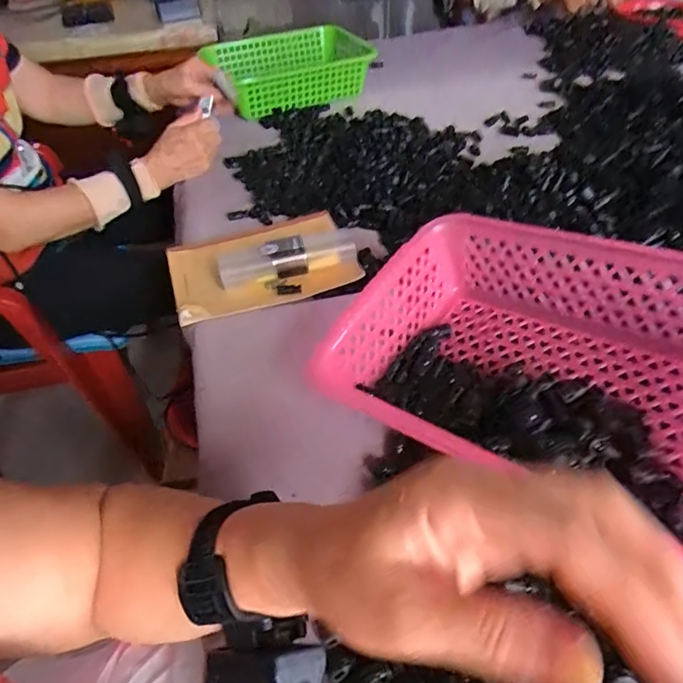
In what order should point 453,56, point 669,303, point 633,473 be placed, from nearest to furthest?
point 633,473, point 669,303, point 453,56

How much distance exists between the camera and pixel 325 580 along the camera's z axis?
0.185m

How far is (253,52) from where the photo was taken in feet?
3.120

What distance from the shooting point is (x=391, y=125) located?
2.460 ft

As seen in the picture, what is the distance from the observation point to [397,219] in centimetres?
63.9

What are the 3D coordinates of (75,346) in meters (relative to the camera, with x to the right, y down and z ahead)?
(-0.417, 0.007, 0.771)

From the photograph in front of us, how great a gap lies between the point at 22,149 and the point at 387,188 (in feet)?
1.767

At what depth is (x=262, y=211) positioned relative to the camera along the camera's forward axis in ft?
2.248

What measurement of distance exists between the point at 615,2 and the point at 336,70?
70.5 centimetres

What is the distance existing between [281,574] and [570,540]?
0.384 feet

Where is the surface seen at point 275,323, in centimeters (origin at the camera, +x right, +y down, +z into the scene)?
(-6.9, -1.8, 50.9)

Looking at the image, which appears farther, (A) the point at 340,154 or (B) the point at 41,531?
(A) the point at 340,154

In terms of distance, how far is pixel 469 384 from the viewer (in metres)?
0.409

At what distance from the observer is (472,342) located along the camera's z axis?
451mm

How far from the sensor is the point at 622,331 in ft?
1.333

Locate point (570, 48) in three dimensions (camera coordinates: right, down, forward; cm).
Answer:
(48.7, -62.3, 104.4)

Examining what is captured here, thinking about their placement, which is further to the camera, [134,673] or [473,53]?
[473,53]

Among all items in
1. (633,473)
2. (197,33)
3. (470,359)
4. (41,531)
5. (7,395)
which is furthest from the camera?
(197,33)

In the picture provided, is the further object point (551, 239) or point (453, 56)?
point (453, 56)

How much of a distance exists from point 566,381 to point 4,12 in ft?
7.940

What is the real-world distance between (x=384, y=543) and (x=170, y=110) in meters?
0.856

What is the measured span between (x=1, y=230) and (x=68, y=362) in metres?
0.235

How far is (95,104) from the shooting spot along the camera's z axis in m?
0.810
